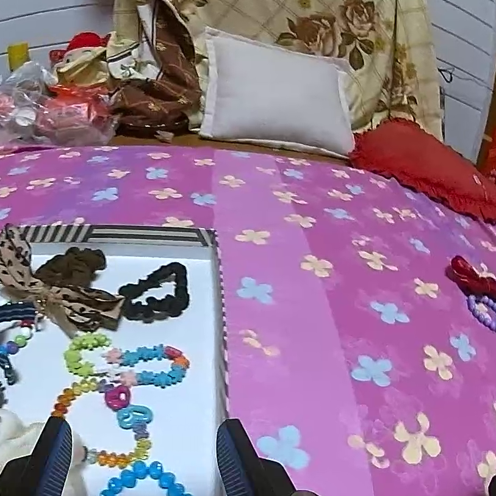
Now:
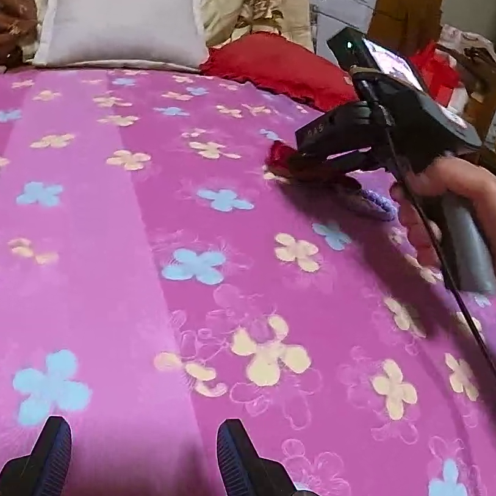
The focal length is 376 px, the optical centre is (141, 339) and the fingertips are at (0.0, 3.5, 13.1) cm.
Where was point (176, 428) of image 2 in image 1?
[360, 489]
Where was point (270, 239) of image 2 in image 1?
[421, 351]
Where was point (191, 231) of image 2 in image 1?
[369, 340]
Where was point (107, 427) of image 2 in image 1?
[318, 483]
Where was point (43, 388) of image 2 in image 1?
[278, 451]
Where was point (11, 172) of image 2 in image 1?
[227, 263]
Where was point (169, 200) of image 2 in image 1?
[352, 309]
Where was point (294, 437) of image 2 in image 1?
out of view
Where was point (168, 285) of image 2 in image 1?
[356, 385]
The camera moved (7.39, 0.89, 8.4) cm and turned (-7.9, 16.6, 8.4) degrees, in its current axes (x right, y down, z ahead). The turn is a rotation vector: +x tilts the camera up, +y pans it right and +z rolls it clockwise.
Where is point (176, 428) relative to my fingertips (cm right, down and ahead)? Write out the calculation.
Match in image 1: (360, 489)
Lens distortion: too large to triangulate
Depth: about 16.6 cm
Right of the camera = (x - centre x) * depth / focal length = (176 - 141) * 16.6 / 376 = 1.5 cm
Down from the camera = (y - centre y) * depth / focal length = (428 - 339) * 16.6 / 376 = 3.9 cm
From the fingertips = (right, down, depth) - fingertips = (1.5, 3.9, 16.6) - (0.0, 3.5, 13.1) = (1.5, 0.4, 3.5) cm
Is that point where the fingertips would close? no
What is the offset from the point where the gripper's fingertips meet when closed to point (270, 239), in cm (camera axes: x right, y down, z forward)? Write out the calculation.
Match in image 1: (421, 351)
Lens distortion: significant, but it mostly cancels in the depth
Corrected for the turn = (421, 351) rotated by (7.9, -16.6, -8.4) degrees = (276, 273)
Parallax in y = 273 - 239 = 34 px
Pixels from centre = 273 - 339 = -66 px
Depth = (focal length * move down - pixels from centre * move ahead) / parallax = (376 * 0.89 - (-66) * 8.4) / 34 = (334.64 - (-554.4)) / 34 = 889.04 / 34 = 26.1 cm
Right of the camera: about 9.6 cm
Down from the camera: about -7.4 cm
From the fingertips = (right, down, depth) - fingertips = (9.6, -7.4, 26.1) - (0.0, 3.5, 13.1) = (9.6, -10.9, 13.0) cm
Is that point where the fingertips would close? no
